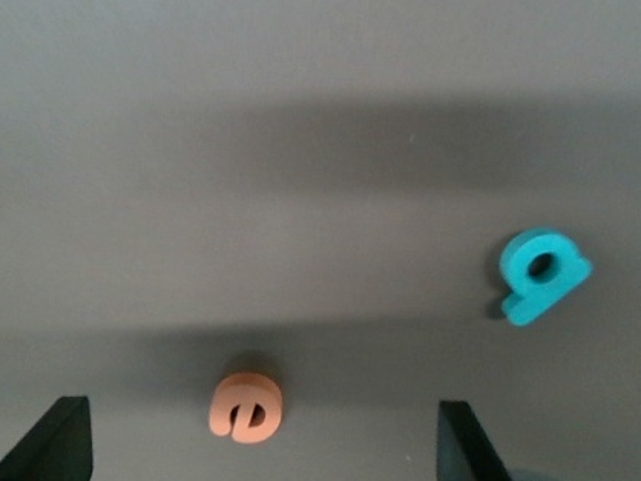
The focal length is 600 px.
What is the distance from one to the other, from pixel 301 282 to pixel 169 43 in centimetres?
9.0

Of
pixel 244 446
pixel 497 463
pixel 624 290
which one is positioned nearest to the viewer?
pixel 497 463

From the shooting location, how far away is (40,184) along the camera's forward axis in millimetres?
192

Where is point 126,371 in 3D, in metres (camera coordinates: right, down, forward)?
(-0.071, 0.047, 0.218)

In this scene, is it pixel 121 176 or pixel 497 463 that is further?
pixel 121 176

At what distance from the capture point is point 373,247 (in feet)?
0.665

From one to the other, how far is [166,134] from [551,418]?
17.4 centimetres

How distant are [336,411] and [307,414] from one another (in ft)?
0.036

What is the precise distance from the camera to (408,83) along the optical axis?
0.602 feet

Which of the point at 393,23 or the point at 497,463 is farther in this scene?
the point at 393,23

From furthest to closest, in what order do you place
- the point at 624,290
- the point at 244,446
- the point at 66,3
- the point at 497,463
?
the point at 244,446 → the point at 624,290 → the point at 66,3 → the point at 497,463

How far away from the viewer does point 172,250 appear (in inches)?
7.94

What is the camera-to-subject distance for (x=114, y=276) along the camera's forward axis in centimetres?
20.4

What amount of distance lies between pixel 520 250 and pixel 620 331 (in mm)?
54

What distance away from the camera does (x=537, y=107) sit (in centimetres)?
18.7

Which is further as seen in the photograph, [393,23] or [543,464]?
[543,464]

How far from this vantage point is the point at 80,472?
0.480ft

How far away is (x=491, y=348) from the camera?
0.713 feet

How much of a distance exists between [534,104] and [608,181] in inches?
1.46

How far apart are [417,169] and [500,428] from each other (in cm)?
10.7

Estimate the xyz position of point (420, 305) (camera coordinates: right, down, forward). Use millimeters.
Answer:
(35, 23, 211)

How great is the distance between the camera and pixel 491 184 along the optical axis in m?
0.196

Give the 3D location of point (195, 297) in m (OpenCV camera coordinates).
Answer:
(-0.044, 0.020, 0.208)
